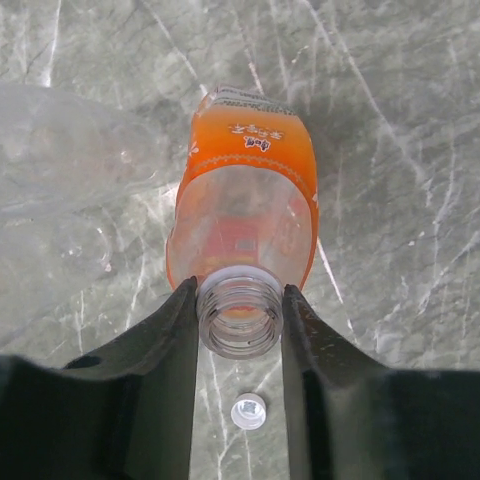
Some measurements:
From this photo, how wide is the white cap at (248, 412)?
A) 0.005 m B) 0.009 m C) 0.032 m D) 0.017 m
C
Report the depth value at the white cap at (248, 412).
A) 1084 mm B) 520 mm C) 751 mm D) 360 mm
D
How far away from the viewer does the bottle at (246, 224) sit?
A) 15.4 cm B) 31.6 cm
A
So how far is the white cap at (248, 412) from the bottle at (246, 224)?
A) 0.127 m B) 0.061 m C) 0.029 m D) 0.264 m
D
